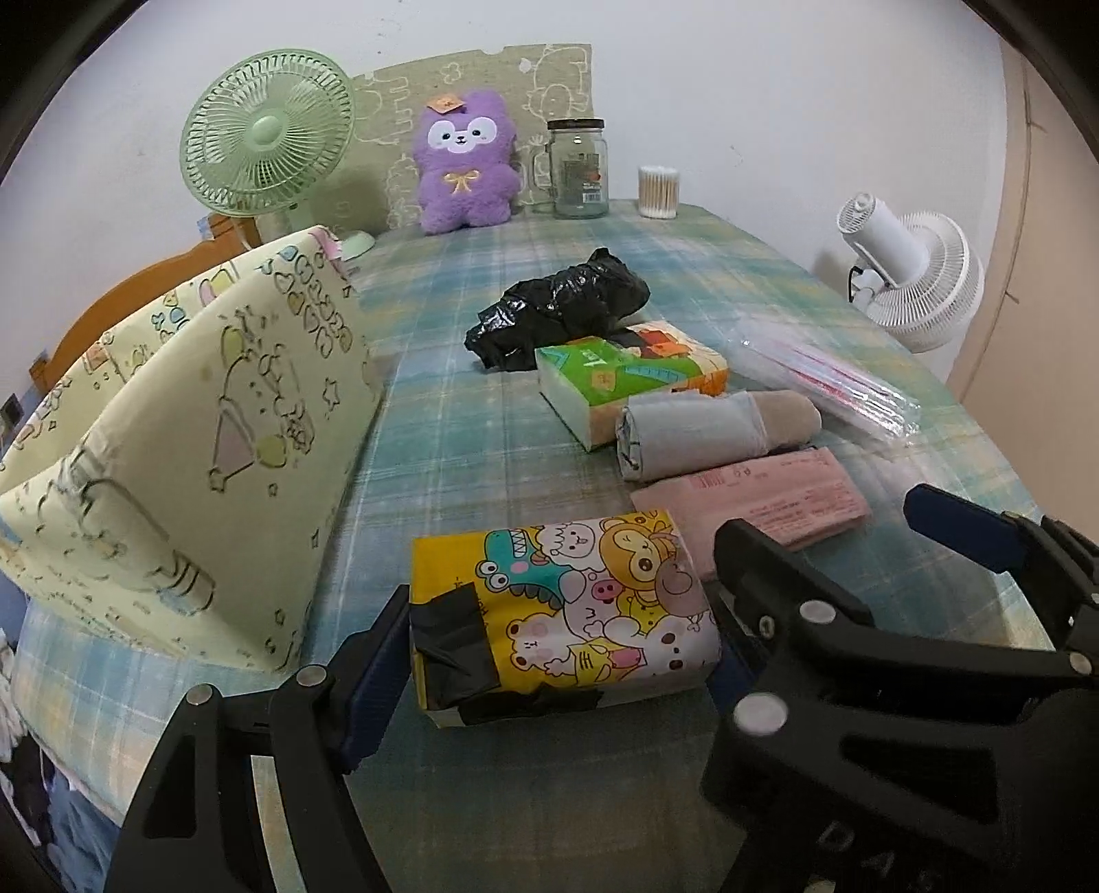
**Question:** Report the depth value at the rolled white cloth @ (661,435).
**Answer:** ~14.6 cm.

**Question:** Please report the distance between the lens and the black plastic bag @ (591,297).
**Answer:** ~19.5 cm.

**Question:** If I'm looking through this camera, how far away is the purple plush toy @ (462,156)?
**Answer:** ~40.4 cm.

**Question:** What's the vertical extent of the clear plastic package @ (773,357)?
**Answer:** ~2.7 cm.

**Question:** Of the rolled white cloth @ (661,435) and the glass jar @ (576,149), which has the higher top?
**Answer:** The glass jar.

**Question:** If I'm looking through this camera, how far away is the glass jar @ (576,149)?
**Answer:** ~40.1 cm.

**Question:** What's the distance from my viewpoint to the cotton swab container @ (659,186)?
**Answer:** ~43.9 cm.

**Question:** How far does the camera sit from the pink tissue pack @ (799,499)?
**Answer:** ~13.5 cm.

